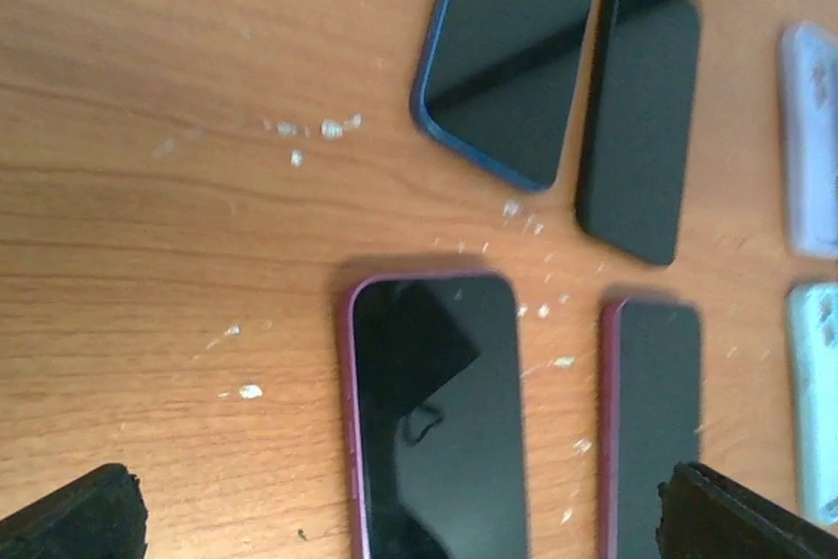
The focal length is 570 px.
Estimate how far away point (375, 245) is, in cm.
19.0
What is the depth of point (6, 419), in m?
0.130
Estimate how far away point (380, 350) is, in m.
0.179
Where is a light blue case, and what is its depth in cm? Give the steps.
Position in the image: (822, 313)
Endpoints: (822, 284), (835, 521)
Span in pixels = sqrt((835 - 822)^2 + (521 - 284)^2) = 237 px
Actual span ≈ 15.7 cm
Distance from the camera = focal length * actual span / span in pixels = 570 * 15.7 / 237 = 37.8 cm
